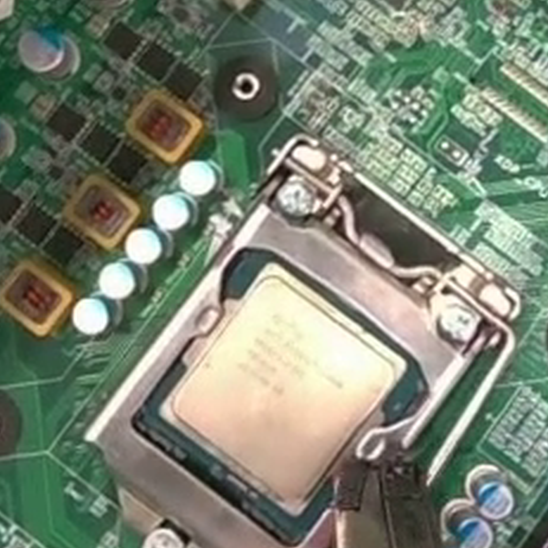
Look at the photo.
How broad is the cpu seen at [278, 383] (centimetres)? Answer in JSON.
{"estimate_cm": 3.0}
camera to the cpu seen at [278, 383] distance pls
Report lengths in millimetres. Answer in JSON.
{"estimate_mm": 163}
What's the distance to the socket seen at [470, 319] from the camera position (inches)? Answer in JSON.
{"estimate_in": 6.7}
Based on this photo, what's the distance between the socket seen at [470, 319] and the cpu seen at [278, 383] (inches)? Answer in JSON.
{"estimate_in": 1.4}
